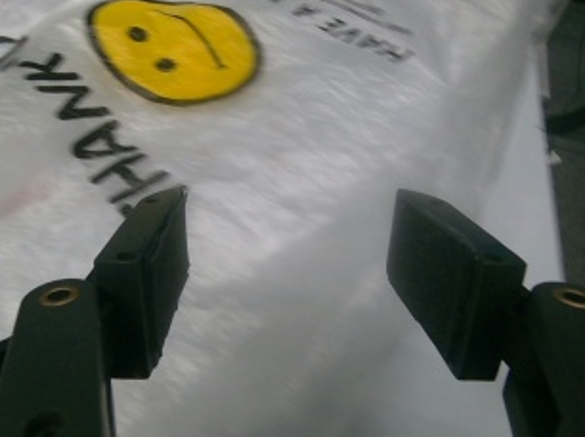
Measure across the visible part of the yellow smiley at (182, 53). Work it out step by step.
Real size ≈ 10.1 cm
Opposite edges: (91, 43), (260, 62)
Size in pixels = √((260 - 91)² + (62 - 43)²) = 170 px
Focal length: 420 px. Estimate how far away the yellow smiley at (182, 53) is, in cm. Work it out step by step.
Depth = focal length × real size / size in pixels = 420 × 10.1 / 170 = 25.0 cm
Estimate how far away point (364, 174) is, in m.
0.178
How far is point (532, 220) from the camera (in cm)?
17.0
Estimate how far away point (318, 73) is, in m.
0.229
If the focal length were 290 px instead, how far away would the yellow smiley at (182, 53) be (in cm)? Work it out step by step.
Depth = focal length × real size / size in pixels = 290 × 10.1 / 170 = 17.2 cm
